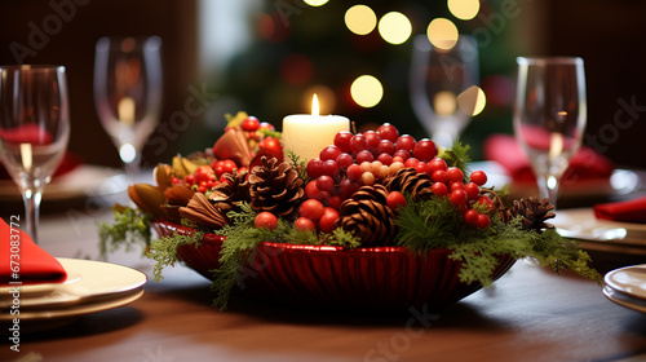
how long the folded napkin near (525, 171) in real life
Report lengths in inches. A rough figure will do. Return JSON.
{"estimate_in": 8}

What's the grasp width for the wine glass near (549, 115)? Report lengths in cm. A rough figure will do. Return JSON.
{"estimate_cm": 8}

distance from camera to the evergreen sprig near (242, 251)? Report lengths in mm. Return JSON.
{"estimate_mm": 1093}

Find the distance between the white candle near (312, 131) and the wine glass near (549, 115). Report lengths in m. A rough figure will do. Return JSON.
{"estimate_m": 0.36}

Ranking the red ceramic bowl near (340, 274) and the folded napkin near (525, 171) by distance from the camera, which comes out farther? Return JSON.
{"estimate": "folded napkin"}

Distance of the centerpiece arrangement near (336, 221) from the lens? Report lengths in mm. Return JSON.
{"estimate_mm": 1081}

